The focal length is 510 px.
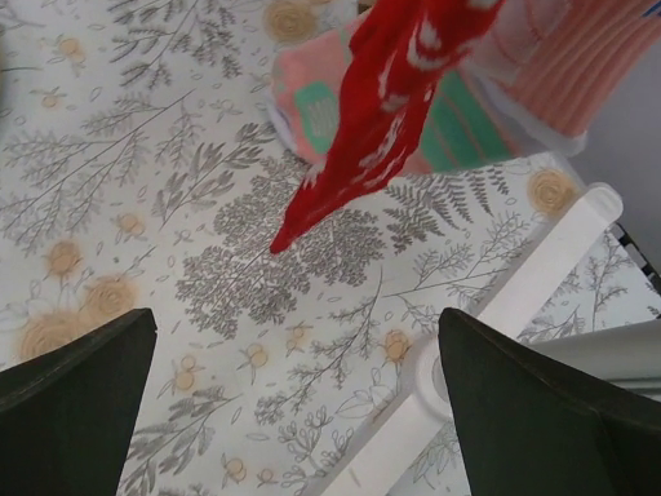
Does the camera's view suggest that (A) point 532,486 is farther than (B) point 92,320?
No

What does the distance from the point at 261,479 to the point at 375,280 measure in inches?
5.76

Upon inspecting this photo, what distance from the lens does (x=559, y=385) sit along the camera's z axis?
0.090m

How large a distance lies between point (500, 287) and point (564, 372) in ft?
0.912

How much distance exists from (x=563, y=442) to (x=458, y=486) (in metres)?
0.284

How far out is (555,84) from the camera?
170mm

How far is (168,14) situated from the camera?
35.8 centimetres

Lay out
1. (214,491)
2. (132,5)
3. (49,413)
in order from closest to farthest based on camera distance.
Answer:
(49,413) → (214,491) → (132,5)

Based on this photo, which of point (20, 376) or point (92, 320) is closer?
point (20, 376)

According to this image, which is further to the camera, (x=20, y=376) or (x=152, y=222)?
(x=152, y=222)

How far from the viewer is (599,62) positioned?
0.156 m

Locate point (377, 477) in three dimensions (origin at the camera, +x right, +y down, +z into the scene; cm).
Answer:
(2.8, 13.7, 30.1)

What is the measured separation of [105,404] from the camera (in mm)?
108

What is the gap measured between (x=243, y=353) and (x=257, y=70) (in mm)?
200

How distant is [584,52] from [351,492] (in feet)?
0.833

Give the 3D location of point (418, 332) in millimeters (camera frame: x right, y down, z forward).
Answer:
(60, 58, 348)

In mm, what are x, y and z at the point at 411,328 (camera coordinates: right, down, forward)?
(54, 55, 348)

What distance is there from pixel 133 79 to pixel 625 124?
1.172 ft

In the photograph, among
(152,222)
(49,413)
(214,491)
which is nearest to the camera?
(49,413)

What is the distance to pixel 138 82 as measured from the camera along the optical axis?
34.1 centimetres

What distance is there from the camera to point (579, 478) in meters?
0.076

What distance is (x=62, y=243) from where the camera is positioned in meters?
0.306

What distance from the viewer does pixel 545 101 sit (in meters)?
0.179
